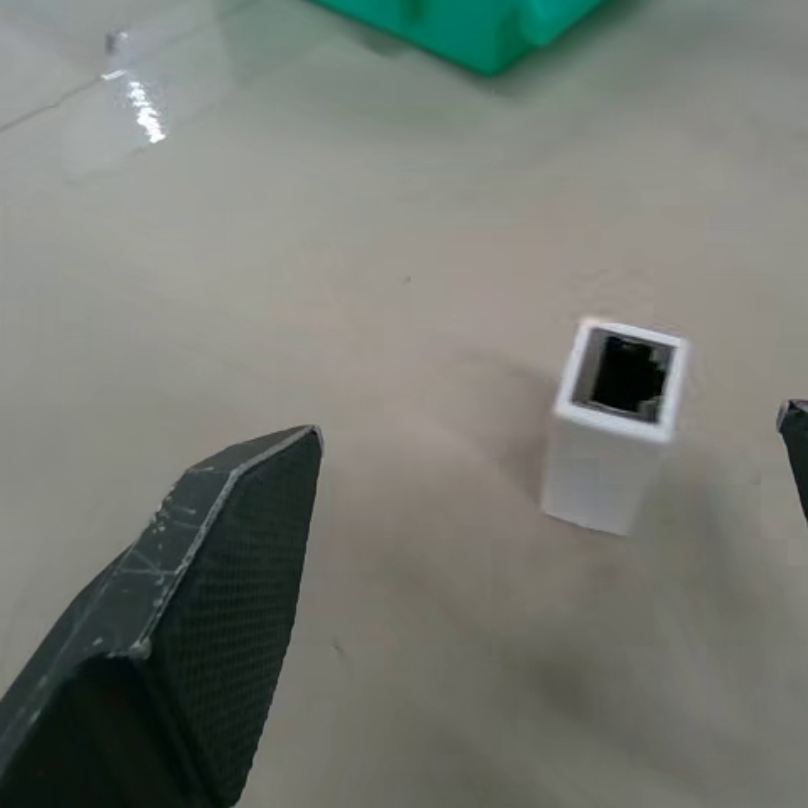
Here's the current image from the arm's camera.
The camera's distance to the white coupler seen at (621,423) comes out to ten centimetres.
